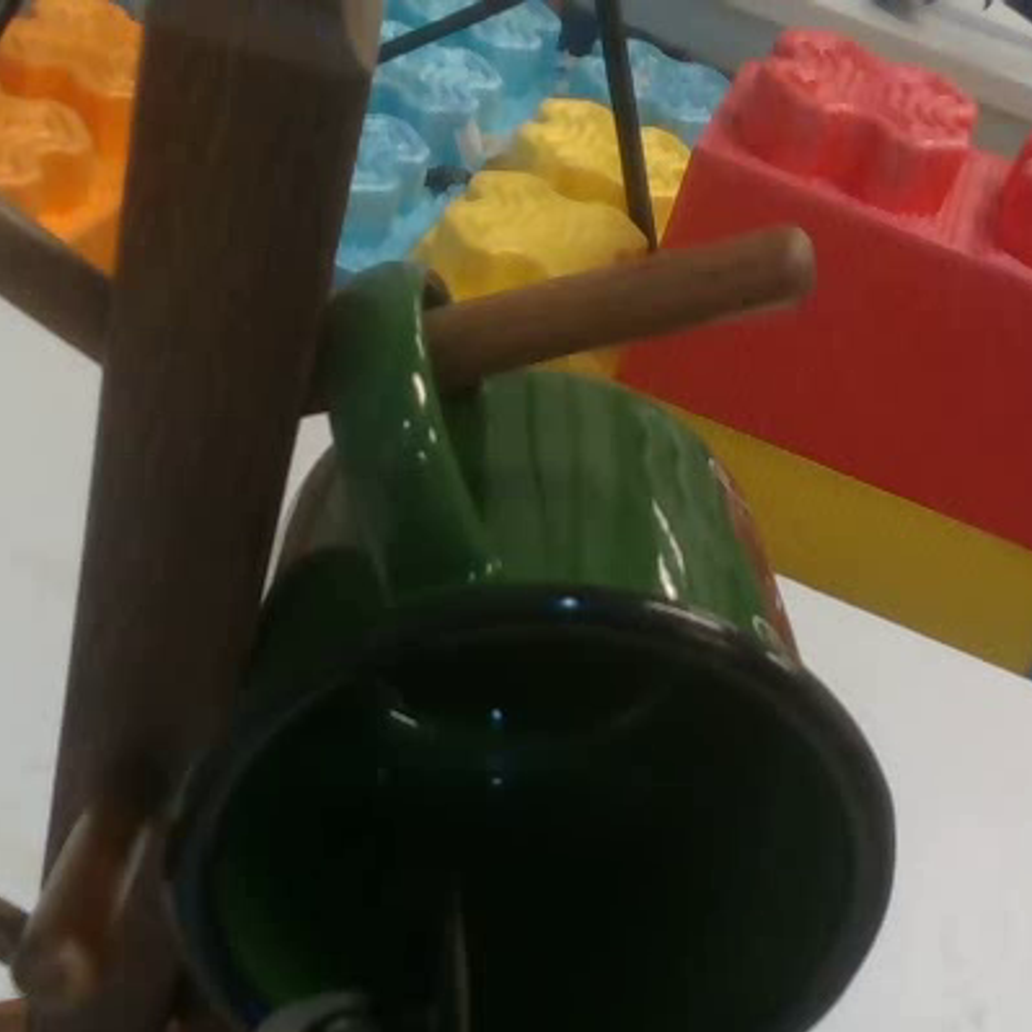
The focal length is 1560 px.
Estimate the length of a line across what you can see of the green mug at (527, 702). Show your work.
Real size ≈ 8.2 cm
Edge pixels: (262, 625), (890, 809)
Size in the image = sqrt((890 - 262)^2 + (809 - 625)^2) = 654 px
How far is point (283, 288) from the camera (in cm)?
17.1
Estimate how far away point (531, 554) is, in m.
0.183
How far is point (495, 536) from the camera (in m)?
0.186
